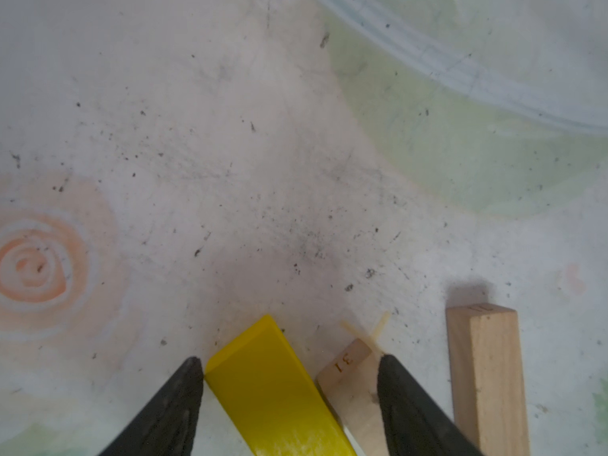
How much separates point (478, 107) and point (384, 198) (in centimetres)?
7.0

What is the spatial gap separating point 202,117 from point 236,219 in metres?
0.043

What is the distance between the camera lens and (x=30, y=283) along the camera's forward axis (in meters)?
0.097

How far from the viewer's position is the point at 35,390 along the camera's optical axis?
0.096 meters

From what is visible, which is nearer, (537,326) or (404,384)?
(404,384)

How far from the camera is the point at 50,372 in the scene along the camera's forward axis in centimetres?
9.7

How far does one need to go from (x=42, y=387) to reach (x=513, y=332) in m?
0.191

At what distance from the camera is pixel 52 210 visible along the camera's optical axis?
99 mm

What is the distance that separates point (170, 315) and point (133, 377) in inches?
0.99

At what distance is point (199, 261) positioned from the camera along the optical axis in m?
0.110

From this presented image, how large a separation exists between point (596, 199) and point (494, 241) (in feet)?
0.228

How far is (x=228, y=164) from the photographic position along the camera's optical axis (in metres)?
0.113

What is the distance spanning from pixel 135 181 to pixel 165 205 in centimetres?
1.5

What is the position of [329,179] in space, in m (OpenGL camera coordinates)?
(0.011, 0.021, -0.123)

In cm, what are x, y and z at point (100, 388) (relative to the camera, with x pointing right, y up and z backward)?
(-7.8, -5.7, -10.1)

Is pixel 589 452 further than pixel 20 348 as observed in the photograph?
Yes

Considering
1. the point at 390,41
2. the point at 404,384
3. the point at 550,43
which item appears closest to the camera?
the point at 404,384

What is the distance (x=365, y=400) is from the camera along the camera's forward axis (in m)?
0.108

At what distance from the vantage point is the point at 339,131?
125mm

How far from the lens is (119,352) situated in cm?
10.2

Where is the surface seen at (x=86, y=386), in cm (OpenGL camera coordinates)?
(-8.3, -5.6, -10.0)

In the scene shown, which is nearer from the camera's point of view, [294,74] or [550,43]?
[294,74]

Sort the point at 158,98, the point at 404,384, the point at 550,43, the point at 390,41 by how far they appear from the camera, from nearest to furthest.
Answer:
the point at 404,384 → the point at 158,98 → the point at 390,41 → the point at 550,43
